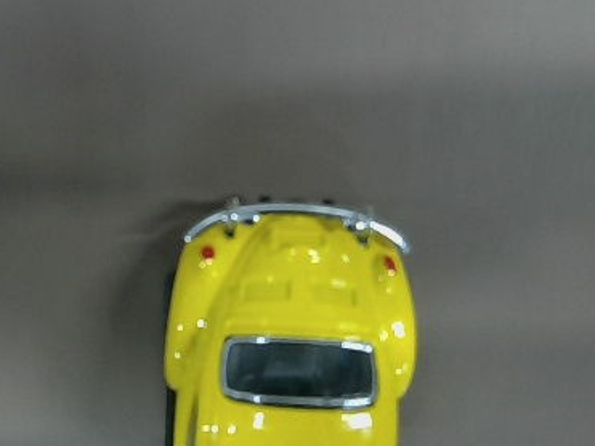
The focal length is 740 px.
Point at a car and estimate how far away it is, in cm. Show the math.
Position in the image: (292, 321)
Edges: (172, 413), (396, 413)
Size in pixels = 396 - 172 = 224 px
Real size: about 4.1 cm
Depth = focal length * real size / size in pixels = 740 * 4.1 / 224 = 13.5 cm
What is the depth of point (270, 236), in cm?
13.6
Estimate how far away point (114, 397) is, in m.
0.162
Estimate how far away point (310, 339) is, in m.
0.130
